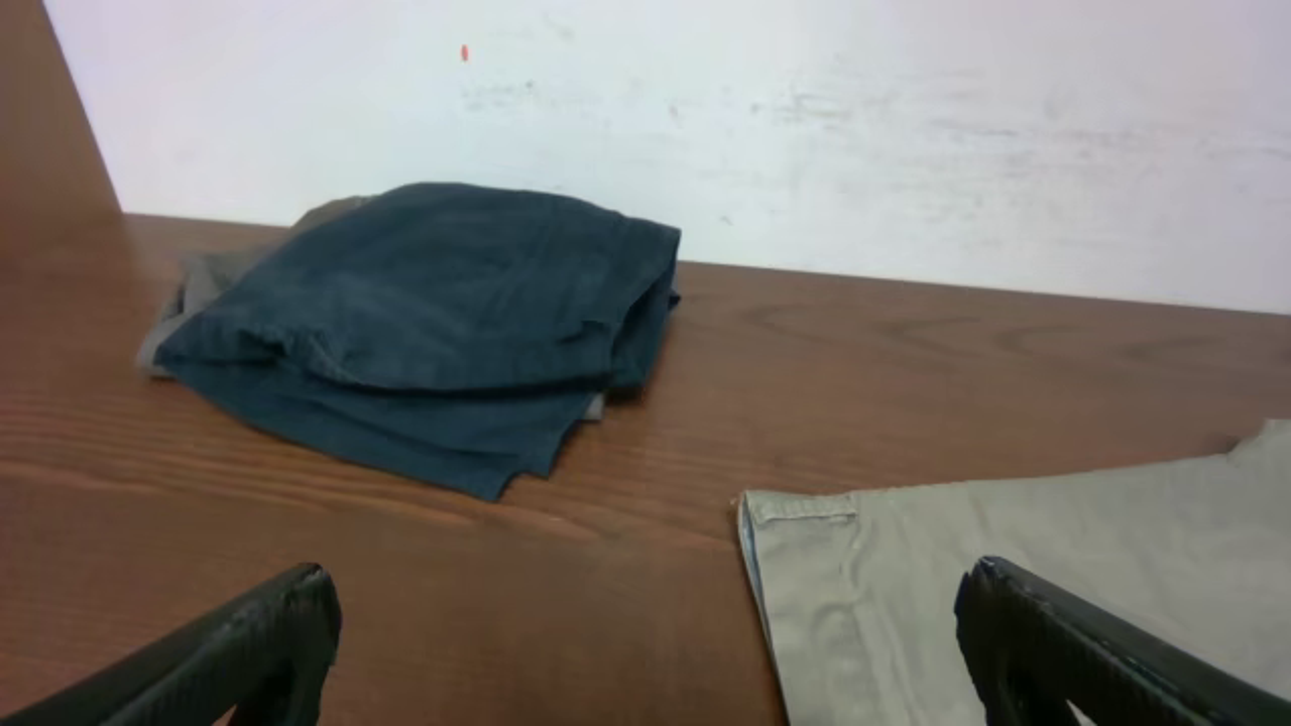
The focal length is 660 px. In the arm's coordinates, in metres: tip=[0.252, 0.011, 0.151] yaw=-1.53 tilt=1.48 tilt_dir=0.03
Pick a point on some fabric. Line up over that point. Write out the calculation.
Fabric: at (418, 341)
Going straight down, the gripper lands: below the image
Gap right in the image ≈ -0.125 m
Gap up in the image ≈ 0.269 m
Image right, in the arm's axes = (cos(yaw), sin(yaw)) = (cos(-1.53), sin(-1.53)) = (0.041, -0.999)
Image up, in the arm's axes = (-sin(yaw), cos(yaw)) = (0.999, 0.041)
Move = gap right × image right + gap up × image up = -0.125 × (0.041, -0.999) + 0.269 × (0.999, 0.041) = (0.264, 0.136) m
Goal = tip + move = (0.252, 0.011) + (0.264, 0.136) = (0.516, 0.147) m
Length of the move = √(0.264² + 0.136²) = 0.297 m
Lined up before moving (within 0.02 m)? 0.297 ≥ 0.02, so no
